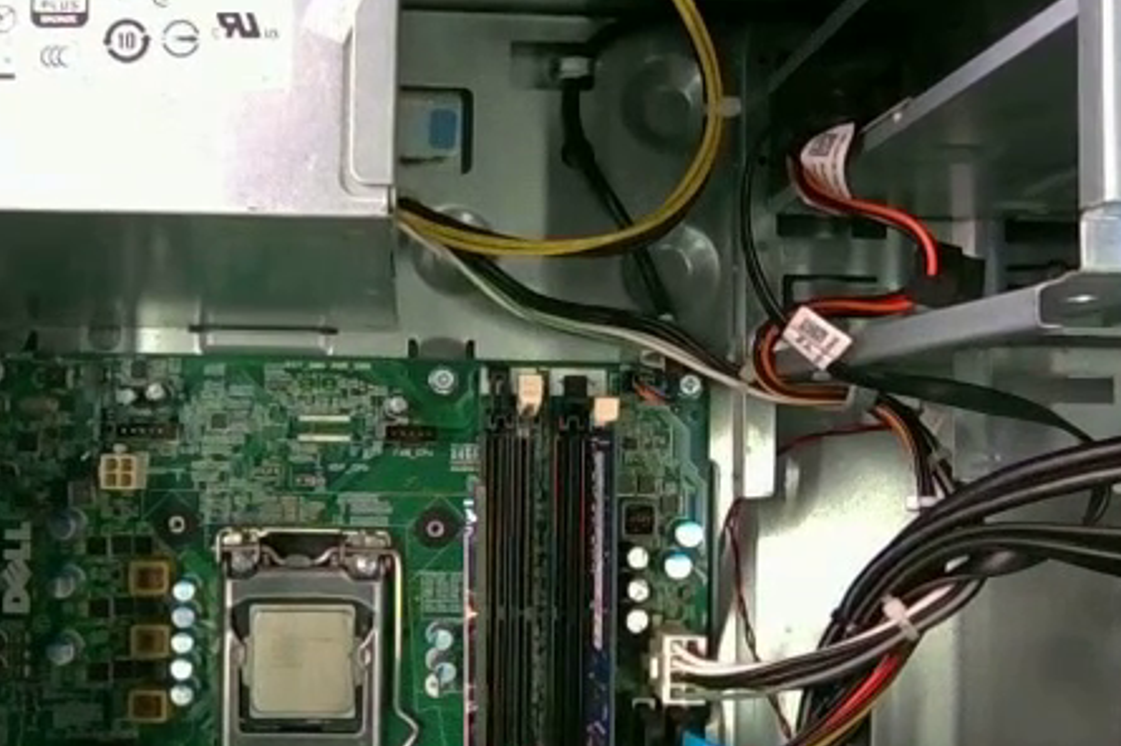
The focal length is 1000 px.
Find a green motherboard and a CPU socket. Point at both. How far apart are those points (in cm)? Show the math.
Green motherboard: pixel (230, 598), depth ≈ 28.4 cm
CPU socket: pixel (308, 593), depth ≈ 28.5 cm
Gap in the image plane ≈ 2.2 cm
Depth gap = 28.5 - 28.4 = 0.1 cm
Straight-line distance = √(gap in the image plane² + depth gap²) = √(2.2² + 0.1²) = 2.2 cm
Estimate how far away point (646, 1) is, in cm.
29.5
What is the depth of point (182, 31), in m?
0.15
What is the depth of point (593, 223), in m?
0.30
